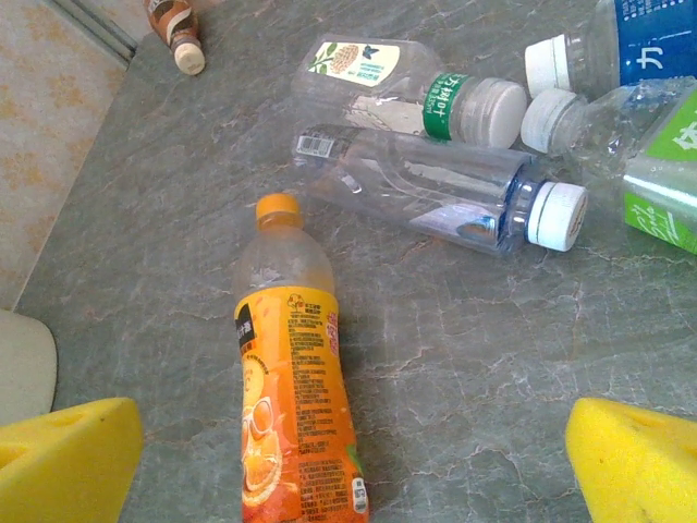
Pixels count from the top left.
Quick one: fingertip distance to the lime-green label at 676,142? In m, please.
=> Around 0.169 meters, I'd say.
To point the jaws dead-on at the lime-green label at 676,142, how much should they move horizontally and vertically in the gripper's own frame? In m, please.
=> Move 0.128 meters to the right and 0.041 meters up.
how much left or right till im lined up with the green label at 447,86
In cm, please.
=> About 5.4 centimeters to the right, I think.
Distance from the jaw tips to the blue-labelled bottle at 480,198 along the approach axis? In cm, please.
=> Roughly 13.2 centimeters.
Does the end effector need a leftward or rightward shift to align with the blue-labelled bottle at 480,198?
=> I'd say right.
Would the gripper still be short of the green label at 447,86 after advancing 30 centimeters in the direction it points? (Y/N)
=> N.
